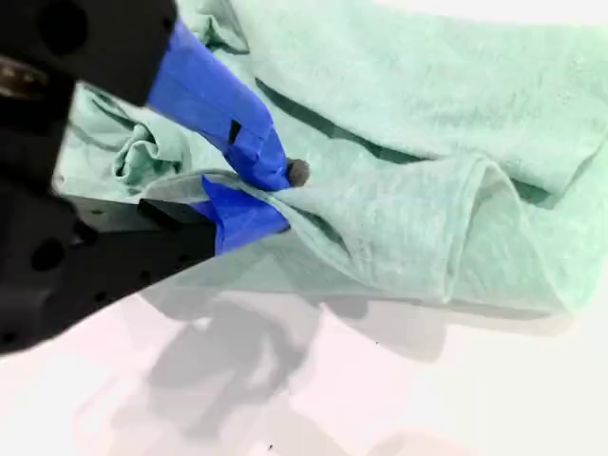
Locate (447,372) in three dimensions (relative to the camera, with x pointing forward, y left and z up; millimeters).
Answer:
(129, -49, -49)

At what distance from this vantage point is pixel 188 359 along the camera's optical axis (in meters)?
0.190

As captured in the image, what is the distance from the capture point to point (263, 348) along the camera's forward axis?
0.557ft

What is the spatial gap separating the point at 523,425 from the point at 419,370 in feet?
0.114

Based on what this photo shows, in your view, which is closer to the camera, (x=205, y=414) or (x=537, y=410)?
(x=537, y=410)

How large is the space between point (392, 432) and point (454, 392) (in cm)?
2.7

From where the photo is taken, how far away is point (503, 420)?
118 millimetres

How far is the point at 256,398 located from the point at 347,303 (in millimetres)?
60

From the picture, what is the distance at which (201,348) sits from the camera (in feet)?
0.615

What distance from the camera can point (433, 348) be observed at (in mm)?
134

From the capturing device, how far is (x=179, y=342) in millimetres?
196

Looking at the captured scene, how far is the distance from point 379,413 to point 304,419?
3.2 cm

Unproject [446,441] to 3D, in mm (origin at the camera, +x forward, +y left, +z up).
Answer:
(124, -47, -70)

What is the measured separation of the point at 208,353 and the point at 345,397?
7.5cm

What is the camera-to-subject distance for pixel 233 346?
0.178 meters

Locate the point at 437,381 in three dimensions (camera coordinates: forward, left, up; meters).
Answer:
(0.130, -0.046, -0.052)

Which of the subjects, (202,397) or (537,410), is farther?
(202,397)

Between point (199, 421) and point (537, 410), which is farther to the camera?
point (199, 421)

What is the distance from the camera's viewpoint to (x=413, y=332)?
13.9 cm

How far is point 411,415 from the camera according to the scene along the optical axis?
0.131 m

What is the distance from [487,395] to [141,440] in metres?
0.169
